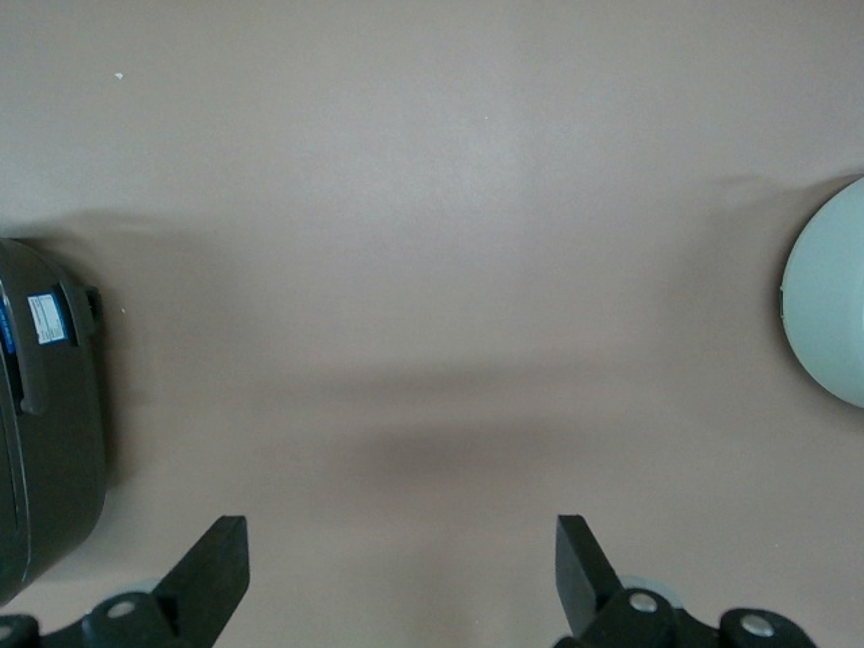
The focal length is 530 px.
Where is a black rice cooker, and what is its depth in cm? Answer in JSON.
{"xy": [47, 432], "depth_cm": 47.1}
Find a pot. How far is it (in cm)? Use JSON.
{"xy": [830, 299], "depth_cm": 45.4}
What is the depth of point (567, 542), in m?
0.139
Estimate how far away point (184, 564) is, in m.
0.121
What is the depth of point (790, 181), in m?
0.526
